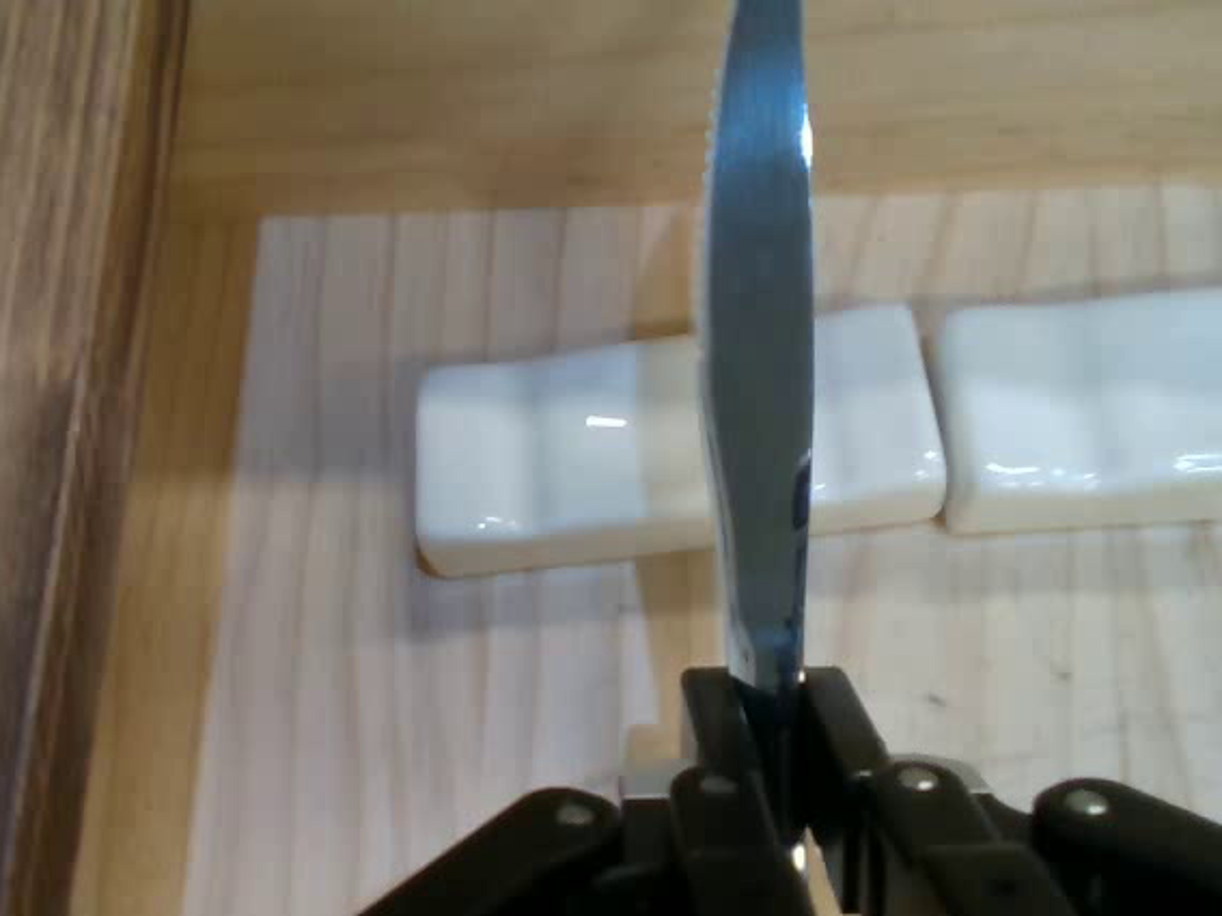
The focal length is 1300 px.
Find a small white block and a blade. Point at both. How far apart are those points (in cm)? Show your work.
Small white block: at (1080, 410), depth ≈ 25.0 cm
Blade: at (755, 285), depth ≈ 14.9 cm
Offset in the image plane ≈ 7.9 cm
Depth offset = 25.0 - 14.9 = 10.1 cm
Distance = √(offset in the image plane² + depth offset²) = √(7.9² + 10.1²) = 12.8 cm
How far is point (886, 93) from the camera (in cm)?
25.6
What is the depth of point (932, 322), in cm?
28.1
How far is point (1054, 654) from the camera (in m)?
0.257
